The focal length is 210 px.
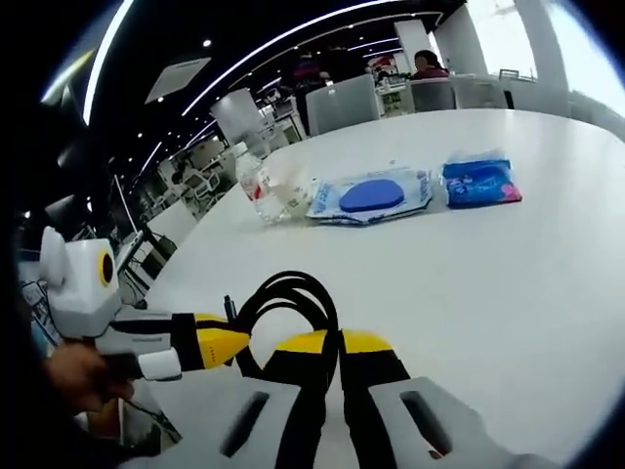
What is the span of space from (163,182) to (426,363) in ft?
21.34

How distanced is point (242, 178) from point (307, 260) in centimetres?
20.8

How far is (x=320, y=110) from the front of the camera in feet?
3.40

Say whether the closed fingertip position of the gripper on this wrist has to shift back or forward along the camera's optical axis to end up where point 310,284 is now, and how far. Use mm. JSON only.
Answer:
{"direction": "forward", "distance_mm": 23}

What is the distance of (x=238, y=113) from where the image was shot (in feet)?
14.75

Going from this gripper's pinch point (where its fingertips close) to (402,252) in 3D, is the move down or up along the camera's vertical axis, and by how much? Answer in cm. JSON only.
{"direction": "up", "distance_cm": 3.8}

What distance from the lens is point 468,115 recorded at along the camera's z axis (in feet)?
1.92

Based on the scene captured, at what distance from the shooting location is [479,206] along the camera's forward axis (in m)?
0.25

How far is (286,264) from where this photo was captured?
0.32 m

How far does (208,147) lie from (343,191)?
236.81 inches

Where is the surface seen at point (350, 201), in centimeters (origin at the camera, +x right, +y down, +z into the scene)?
(3.5, -6.4, 35.4)

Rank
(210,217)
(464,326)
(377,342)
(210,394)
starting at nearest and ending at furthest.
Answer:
1. (377,342)
2. (464,326)
3. (210,394)
4. (210,217)

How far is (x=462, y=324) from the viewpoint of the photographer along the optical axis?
0.15m

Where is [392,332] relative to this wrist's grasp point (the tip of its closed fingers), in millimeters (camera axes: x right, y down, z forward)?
(49, 37, 54)

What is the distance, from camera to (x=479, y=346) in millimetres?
132

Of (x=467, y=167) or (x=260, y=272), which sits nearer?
(x=467, y=167)

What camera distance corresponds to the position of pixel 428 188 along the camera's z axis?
0.29m

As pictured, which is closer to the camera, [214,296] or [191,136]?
[214,296]

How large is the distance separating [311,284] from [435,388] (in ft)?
0.37

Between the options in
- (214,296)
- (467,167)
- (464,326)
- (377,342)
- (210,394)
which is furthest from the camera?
(214,296)

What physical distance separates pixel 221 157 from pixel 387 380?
4.44m

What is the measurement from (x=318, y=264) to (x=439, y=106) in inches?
72.29

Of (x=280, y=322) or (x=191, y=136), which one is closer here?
(x=280, y=322)

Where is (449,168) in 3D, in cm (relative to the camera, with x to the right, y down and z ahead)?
(18.3, -10.7, 26.5)

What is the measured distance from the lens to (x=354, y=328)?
0.20 m

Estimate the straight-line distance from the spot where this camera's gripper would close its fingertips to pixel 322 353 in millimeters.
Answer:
44

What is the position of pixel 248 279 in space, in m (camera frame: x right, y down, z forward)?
(-0.136, 0.069, 0.320)
